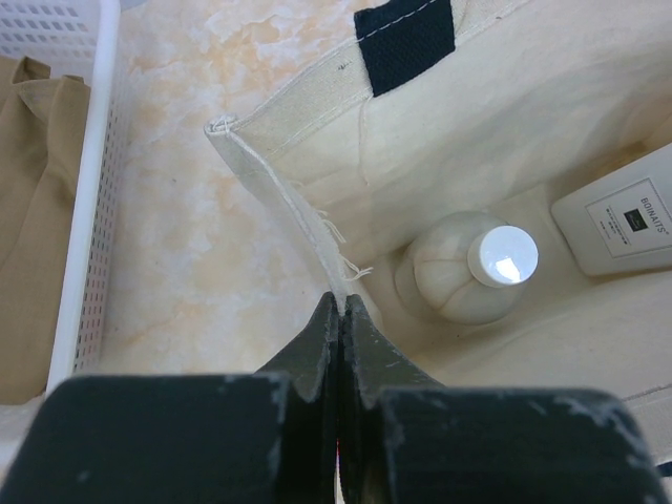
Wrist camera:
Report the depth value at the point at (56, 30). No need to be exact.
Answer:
0.34 m.
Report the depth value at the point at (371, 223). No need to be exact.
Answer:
0.29 m.
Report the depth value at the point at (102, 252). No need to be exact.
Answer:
0.34 m.
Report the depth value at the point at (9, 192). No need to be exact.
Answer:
0.27 m.
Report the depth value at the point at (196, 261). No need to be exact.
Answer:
0.37 m.
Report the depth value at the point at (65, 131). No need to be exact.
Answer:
0.27 m.
